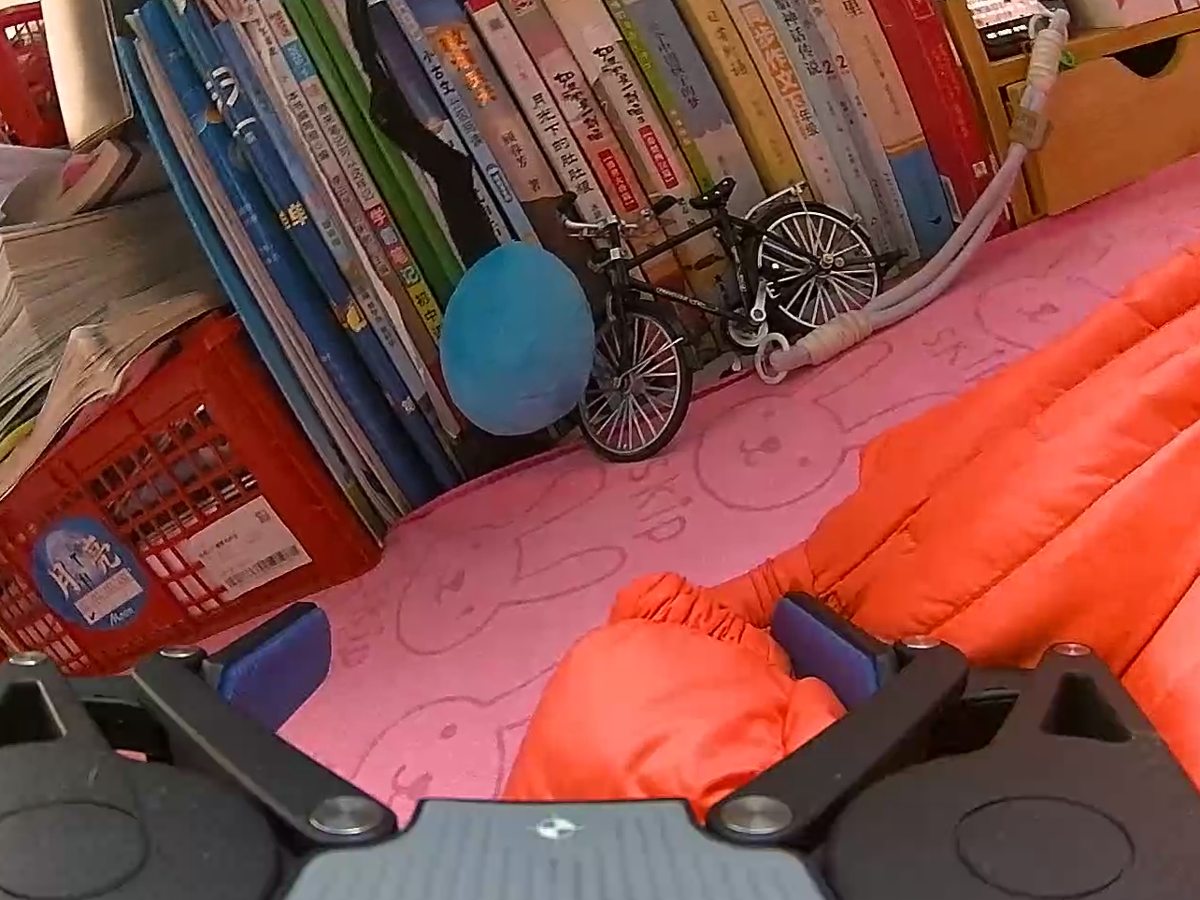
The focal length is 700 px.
[request] Which half of the frame is the better place to drop a tool that must not touch the model bicycle, left or right?
[reply] left
[request] Going sideways from the left border of the picture to the model bicycle, would the path cross the blue plush ball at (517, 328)'s horizontal position?
[reply] yes
